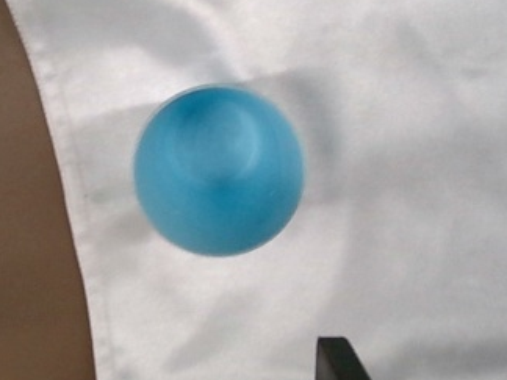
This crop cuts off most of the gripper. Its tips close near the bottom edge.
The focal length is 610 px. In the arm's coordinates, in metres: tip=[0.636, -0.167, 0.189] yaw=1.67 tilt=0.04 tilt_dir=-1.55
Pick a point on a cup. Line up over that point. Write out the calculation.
Cup: pixel (219, 171)
Where the gripper would land: (171, 215)
Error right in the picture ≈ 0.026 m
Error up in the picture ≈ 0.038 m
Picture right, in the arm's axes = (cos(yaw), sin(yaw)) = (cos(1.67), sin(1.67)) = (-0.099, 0.995)
Picture up, in the arm's axes = (-sin(yaw), cos(yaw)) = (-0.995, -0.099)
Move = error right * picture right + error up * picture up = 0.026 * (-0.099, 0.995) + 0.038 * (-0.995, -0.099) = (-0.040, 0.022) m
Target = tip + move = (0.636, -0.167) + (-0.040, 0.022) = (0.596, -0.145) m
Distance to move = sqrt((-0.040)^2 + 0.022^2) = 0.046 m
Lined up before the move (within 0.02 m)? 0.046 >= 0.02, so no
